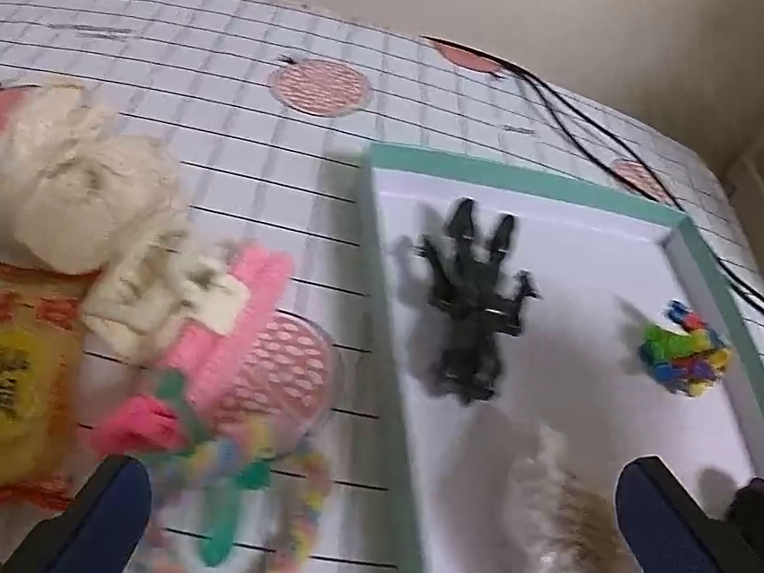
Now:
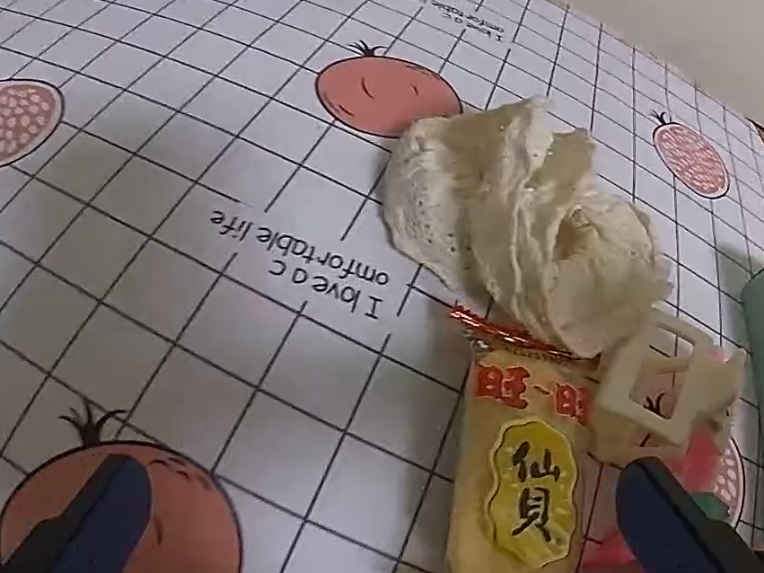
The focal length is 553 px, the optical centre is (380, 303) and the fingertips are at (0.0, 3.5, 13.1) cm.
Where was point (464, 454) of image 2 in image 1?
out of view
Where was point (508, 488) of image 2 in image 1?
out of view
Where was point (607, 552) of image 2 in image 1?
[95, 435]
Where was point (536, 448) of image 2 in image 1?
[11, 350]
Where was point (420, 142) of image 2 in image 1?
out of view
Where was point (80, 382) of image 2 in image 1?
out of view
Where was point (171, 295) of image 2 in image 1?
out of view
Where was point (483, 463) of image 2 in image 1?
out of view
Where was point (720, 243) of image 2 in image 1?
[331, 152]
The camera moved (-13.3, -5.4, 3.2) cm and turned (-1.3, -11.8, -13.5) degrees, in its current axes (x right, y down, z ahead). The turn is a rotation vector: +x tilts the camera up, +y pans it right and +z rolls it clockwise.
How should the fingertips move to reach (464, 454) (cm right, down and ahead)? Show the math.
Match in image 1: out of view, so can't triangulate
Depth by eye ≈ 14.4 cm
Right of the camera ≈ 2.3 cm
Down from the camera ≈ 4.1 cm
From the fingertips = (right, down, depth) − fingertips = (2.3, 4.1, 14.4) − (0.0, 3.5, 13.1) = (2.3, 0.6, 1.3) cm
Would closing now pinch that exact spot? maybe
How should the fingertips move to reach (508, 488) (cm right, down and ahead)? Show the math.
Match in image 1: out of view, so can't triangulate
Depth by eye ≈ 13.7 cm
Right of the camera ≈ 3.4 cm
Down from the camera ≈ 4.9 cm
From the fingertips = (right, down, depth) − fingertips = (3.4, 4.9, 13.7) − (0.0, 3.5, 13.1) = (3.4, 1.4, 0.6) cm
Would closing now pinch that exact spot? maybe
